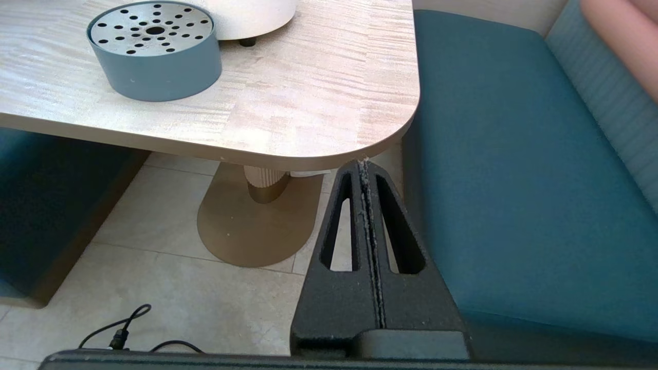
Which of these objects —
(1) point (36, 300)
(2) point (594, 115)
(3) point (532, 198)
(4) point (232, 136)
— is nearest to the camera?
(4) point (232, 136)

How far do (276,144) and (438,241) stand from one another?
0.425 metres

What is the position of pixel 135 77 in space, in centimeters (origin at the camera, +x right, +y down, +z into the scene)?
(-18.3, -10.3, 31.3)

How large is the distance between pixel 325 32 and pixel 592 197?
662 millimetres

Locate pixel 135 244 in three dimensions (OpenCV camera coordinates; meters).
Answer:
(-0.587, 0.180, 1.004)

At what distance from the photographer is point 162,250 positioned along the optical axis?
1000 millimetres

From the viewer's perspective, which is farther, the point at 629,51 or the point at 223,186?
the point at 223,186

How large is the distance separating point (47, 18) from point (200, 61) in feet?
0.911

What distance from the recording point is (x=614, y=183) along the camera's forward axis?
0.725m

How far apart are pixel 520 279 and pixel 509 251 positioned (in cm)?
5.3

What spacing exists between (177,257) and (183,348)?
0.262 meters

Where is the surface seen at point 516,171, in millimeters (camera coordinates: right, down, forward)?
(415, -32, 727)

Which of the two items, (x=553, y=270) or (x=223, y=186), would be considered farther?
(x=223, y=186)

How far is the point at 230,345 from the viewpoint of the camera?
2.798 ft

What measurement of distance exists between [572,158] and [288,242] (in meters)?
0.802

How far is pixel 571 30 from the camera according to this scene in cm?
111.3

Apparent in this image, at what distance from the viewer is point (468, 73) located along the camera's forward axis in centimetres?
97.1

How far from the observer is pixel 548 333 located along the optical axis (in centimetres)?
54.5

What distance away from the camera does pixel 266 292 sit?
37.30 inches

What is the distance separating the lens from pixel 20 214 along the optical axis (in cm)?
71.2

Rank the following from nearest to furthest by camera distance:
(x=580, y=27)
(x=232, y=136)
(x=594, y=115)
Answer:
(x=232, y=136), (x=594, y=115), (x=580, y=27)

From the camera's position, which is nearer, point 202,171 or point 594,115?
point 594,115

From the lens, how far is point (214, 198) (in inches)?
45.62
